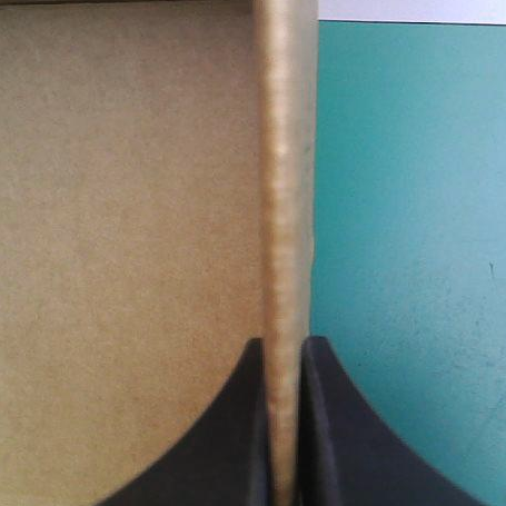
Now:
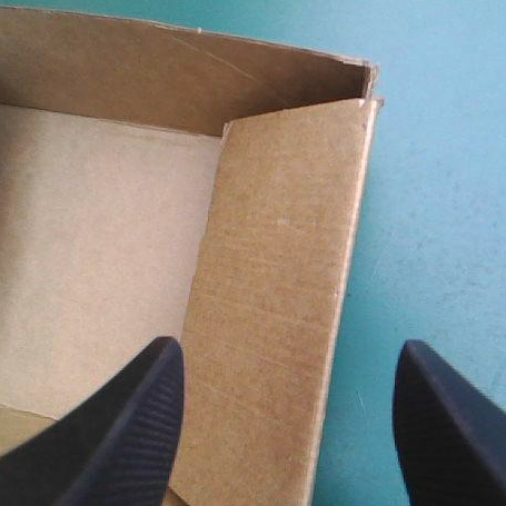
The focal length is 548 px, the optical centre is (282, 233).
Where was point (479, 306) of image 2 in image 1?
[461, 385]
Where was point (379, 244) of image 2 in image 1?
[386, 328]
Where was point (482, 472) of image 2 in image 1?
on the gripper
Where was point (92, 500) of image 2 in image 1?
on the gripper
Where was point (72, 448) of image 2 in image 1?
on the gripper
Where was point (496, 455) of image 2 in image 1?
on the gripper
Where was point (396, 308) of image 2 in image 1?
[394, 379]
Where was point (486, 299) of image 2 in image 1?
[466, 380]
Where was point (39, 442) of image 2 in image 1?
on the gripper
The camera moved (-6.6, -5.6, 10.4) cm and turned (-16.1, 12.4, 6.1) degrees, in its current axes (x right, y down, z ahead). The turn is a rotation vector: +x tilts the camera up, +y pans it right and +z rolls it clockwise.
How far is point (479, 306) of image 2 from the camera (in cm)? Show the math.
In image 1: (461, 385)
Lens distortion: small
With the camera's turn undone = (461, 385) rotated by (16.1, -12.4, -6.1) degrees = (338, 212)
Parallax in x = 338 - 479 = -141 px
Pixels from centre = 338 - 282 = 56 px
Depth = (focal length * move right - pixels from centre * move ahead) / parallax = (548 * (-6.6) - 56 * 10.4) / (-141) = (-3616.8 - 582.4) / (-141) = -4199.2 / (-141) = 29.8 cm
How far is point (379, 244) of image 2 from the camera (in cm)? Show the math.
In image 1: (386, 328)
Lens distortion: small
With the camera's turn undone = (386, 328) rotated by (16.1, -12.4, -6.1) degrees = (266, 167)
Parallax in x = 266 - 379 = -113 px
Pixels from centre = 266 - 282 = -16 px
Depth = (focal length * move right - pixels from centre * move ahead) / parallax = (548 * (-6.6) - (-16) * 10.4) / (-113) = (-3616.8 - (-166.4)) / (-113) = -3450.4 / (-113) = 30.5 cm
